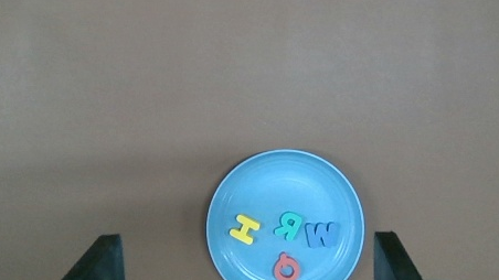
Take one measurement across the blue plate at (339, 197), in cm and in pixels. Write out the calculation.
True size ≈ 20.0 cm
Edges: (205, 229), (364, 229)
Size in the image = 364 - 205 = 159 px
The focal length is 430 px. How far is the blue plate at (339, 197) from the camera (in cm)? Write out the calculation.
Depth = focal length * true size / size in the image = 430 * 20.0 / 159 = 54.1 cm
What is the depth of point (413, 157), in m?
0.564
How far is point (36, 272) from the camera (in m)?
0.547
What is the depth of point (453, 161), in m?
0.565
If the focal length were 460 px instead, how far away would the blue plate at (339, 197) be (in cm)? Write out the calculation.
Depth = focal length * true size / size in the image = 460 * 20.0 / 159 = 57.9 cm
